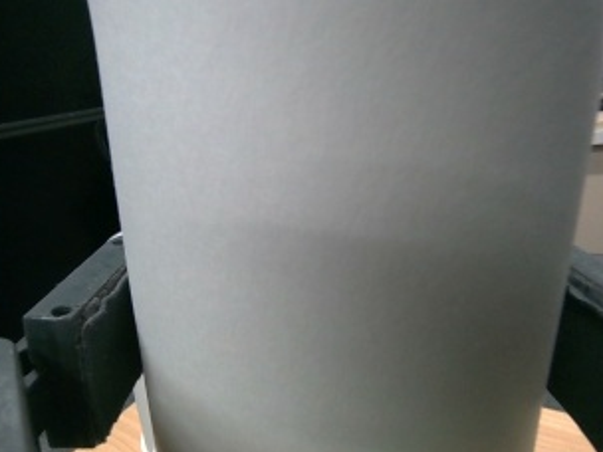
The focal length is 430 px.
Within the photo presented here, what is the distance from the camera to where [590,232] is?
136.5 centimetres

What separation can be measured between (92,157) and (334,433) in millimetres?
1537

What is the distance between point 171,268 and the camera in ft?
0.197

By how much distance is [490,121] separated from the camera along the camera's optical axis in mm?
48

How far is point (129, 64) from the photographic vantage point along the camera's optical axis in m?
0.054

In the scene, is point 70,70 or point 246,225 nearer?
point 246,225

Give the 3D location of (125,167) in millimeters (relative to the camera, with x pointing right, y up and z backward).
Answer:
(-25, 8, -61)

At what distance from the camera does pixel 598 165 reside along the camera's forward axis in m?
1.275

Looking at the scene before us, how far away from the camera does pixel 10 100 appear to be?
1.170 metres

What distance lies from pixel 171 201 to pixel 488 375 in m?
0.050

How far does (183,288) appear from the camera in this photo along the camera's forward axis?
0.196ft

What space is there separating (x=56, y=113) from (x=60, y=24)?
0.263 m

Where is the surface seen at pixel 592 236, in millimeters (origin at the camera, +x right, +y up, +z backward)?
(918, -35, -1369)

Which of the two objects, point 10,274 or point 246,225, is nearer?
point 246,225

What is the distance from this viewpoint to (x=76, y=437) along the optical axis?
0.233ft

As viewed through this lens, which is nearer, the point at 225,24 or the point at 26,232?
the point at 225,24

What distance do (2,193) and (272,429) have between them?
1.406 m

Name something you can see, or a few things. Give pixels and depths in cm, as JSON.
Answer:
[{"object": "cup", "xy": [352, 223], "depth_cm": 5.1}]
